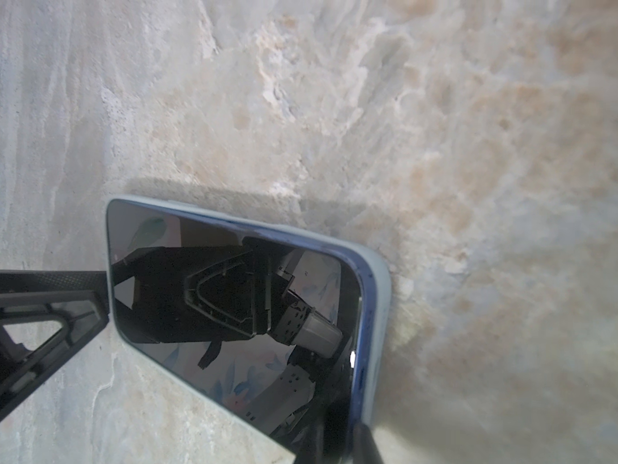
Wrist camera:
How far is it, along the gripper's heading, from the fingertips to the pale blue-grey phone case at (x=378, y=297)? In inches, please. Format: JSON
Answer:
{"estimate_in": 0.6}
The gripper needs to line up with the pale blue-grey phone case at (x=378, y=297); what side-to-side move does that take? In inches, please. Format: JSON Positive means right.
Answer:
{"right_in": 0.5}
